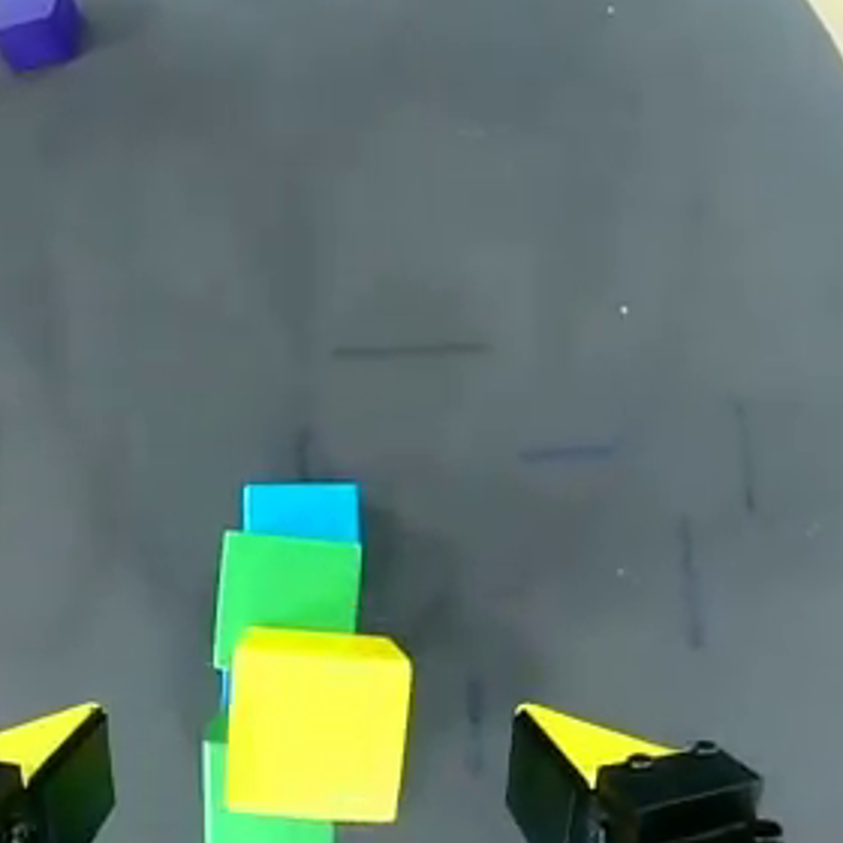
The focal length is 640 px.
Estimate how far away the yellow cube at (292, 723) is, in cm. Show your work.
Actual size ≈ 3.0 cm
Edges: (229, 718), (406, 733)
Size in the image = √((406 - 229)² + (733 - 718)²) = 178 px
Distance = focal length × actual size / size in the image = 640 × 3.0 / 178 = 10.8 cm
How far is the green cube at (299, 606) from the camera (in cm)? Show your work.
Actual size ≈ 3.0 cm
Edges: (217, 600), (358, 611)
Size in the image = √((358 - 217)² + (611 - 600)²) = 141 px
Distance = focal length × actual size / size in the image = 640 × 3.0 / 141 = 13.6 cm
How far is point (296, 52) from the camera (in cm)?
20.7
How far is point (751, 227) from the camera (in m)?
0.206
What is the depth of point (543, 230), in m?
0.202
